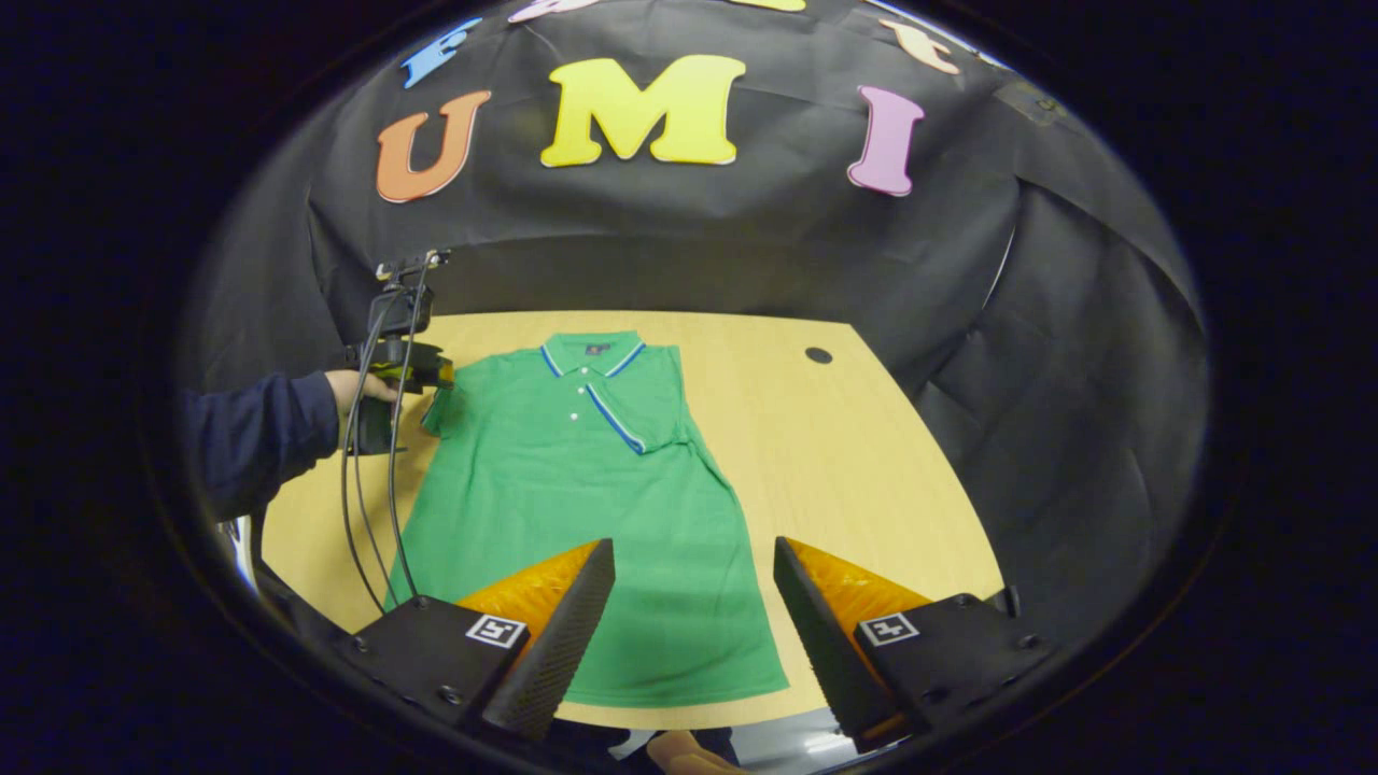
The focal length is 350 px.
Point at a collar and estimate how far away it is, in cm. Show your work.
Position in the image: (576, 351)
Opposite edges: (544, 357), (640, 352)
Size in the image = √((640 − 544)² + (357 − 352)²) = 96 px
Physical size ≈ 16.8 cm
Depth = focal length × physical size ÷ size in the image = 350 × 16.8 ÷ 96 = 61.2 cm
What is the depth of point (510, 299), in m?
0.662
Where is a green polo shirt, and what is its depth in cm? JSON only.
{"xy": [572, 464], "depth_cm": 39.0}
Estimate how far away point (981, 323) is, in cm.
66.0
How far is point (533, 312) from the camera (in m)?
0.692
